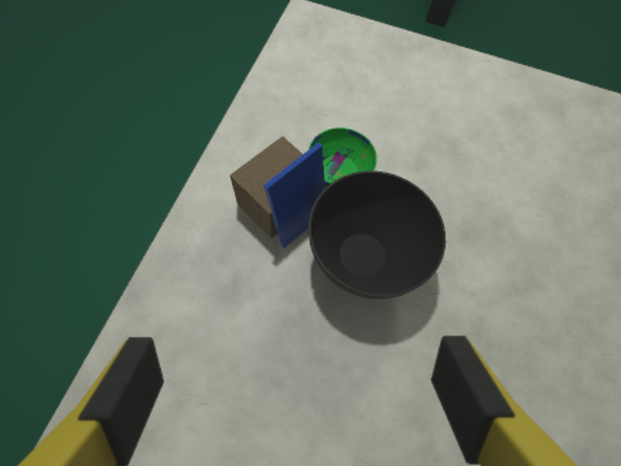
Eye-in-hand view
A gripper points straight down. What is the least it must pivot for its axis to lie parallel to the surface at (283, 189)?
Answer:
13 deg
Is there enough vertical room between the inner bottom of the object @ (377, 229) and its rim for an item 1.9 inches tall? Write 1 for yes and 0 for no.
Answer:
1
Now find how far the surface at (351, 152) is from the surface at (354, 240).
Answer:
5.6 inches
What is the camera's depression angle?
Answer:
65 deg
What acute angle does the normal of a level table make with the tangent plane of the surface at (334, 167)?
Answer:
90 deg
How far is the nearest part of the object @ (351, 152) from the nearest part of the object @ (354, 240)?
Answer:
0.5 inches
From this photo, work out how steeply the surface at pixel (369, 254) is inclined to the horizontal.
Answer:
0 deg
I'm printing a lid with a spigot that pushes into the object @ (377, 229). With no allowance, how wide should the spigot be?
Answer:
6.2 inches
